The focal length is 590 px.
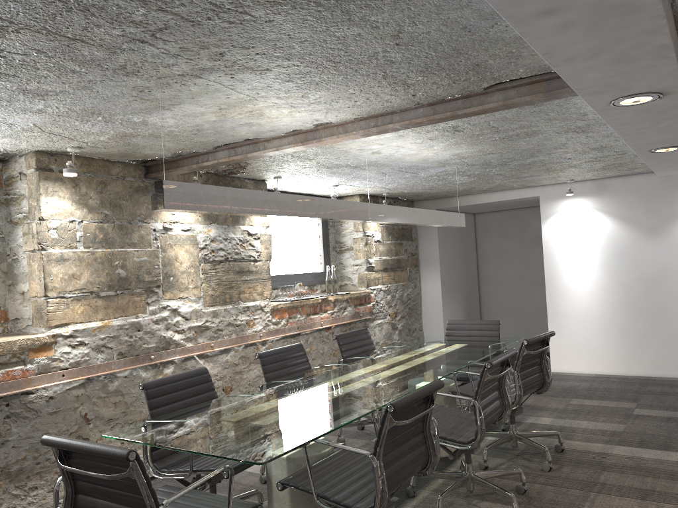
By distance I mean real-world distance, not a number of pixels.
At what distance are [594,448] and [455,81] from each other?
2.86 meters

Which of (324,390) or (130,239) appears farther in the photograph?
(130,239)

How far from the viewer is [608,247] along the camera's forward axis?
6.39 m

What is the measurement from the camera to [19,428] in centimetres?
324

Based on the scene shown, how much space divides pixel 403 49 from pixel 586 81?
2.33ft

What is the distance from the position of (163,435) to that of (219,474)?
28.6 inches

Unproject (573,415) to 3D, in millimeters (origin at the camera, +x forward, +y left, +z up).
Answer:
(4896, -1952, -1350)

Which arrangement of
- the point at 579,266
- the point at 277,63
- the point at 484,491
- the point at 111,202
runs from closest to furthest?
the point at 277,63 < the point at 484,491 < the point at 111,202 < the point at 579,266

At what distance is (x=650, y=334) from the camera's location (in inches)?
243

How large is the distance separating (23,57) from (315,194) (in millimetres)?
4359

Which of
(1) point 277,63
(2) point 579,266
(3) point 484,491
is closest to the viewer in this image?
(1) point 277,63

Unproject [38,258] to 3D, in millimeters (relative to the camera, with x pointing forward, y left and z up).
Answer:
(3434, 1760, -25)

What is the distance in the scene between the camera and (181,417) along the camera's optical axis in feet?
8.96

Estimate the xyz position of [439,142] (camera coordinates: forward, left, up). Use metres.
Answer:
(3.92, -0.67, 0.74)

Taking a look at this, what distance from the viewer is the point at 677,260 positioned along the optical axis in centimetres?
604

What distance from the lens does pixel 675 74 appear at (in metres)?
2.21

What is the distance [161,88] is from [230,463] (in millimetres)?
1719

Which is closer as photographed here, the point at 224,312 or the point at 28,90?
the point at 28,90

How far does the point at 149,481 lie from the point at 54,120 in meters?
1.85

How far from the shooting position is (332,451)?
286 centimetres

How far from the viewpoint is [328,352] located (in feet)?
19.0

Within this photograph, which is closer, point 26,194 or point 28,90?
point 28,90

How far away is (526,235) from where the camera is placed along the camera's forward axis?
8.23m
